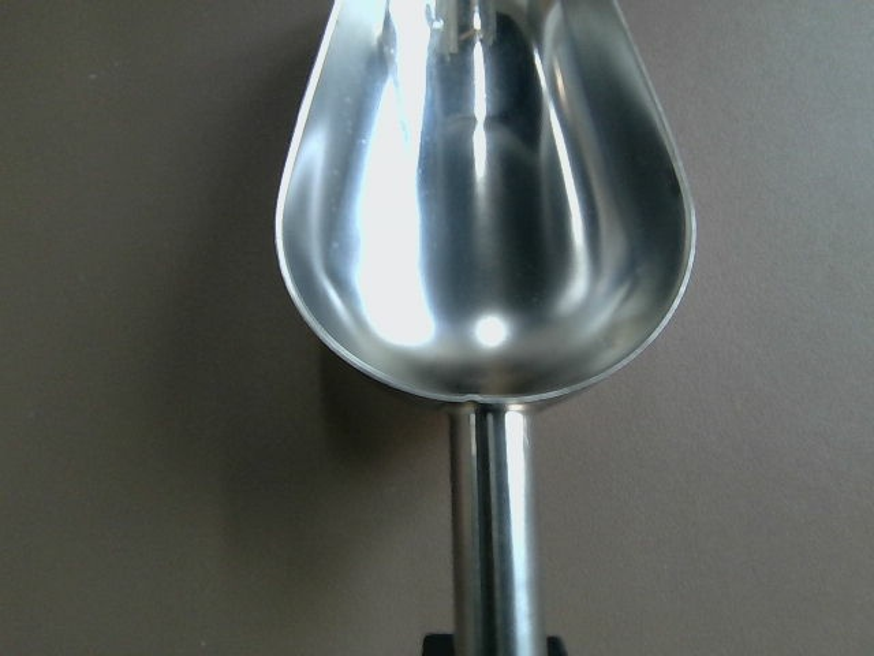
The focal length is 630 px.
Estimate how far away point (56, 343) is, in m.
0.19
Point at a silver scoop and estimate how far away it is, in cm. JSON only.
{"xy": [486, 222], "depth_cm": 16.0}
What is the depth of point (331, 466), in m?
0.18
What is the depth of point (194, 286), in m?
0.19
